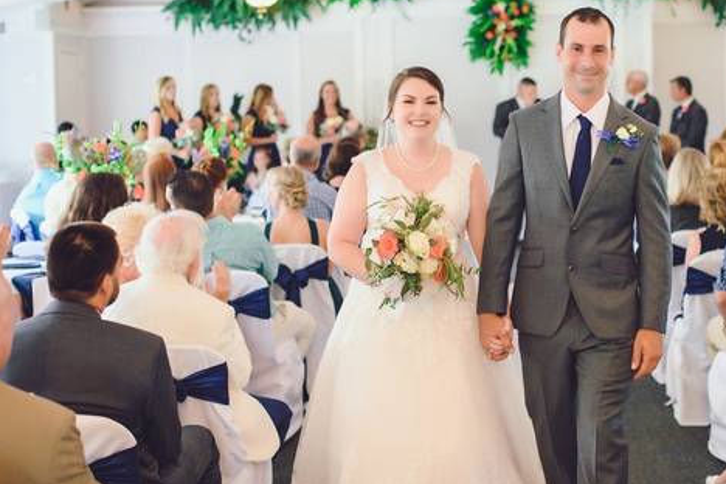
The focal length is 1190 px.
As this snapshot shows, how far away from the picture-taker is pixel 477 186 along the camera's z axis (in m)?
4.33

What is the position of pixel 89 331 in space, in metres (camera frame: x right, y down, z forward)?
(-0.73, 0.24, 3.27)

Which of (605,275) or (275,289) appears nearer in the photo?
(605,275)

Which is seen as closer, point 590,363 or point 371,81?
point 590,363

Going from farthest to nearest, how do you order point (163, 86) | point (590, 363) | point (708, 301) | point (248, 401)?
1. point (163, 86)
2. point (708, 301)
3. point (248, 401)
4. point (590, 363)

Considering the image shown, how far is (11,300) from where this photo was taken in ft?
9.26

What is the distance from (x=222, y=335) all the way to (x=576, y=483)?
1317 mm

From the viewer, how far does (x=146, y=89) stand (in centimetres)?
1569

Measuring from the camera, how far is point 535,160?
3783 mm

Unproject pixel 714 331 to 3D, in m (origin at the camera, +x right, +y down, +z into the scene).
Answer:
(1.70, 0.43, 5.66)

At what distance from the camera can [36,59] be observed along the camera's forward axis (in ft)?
48.9

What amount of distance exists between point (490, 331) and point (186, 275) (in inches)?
42.4

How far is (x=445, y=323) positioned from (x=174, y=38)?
1196cm

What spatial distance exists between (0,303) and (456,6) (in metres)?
12.2

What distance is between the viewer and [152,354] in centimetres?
328

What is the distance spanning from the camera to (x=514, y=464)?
14.3ft

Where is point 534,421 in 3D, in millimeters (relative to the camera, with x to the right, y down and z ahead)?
(576, 599, 3991)

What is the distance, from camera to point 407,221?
402 centimetres

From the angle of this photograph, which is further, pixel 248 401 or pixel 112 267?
pixel 248 401

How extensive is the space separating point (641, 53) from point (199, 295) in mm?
10783

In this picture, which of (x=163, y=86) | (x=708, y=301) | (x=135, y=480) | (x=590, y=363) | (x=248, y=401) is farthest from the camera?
(x=163, y=86)

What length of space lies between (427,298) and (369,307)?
0.24 metres

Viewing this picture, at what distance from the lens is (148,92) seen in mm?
15688
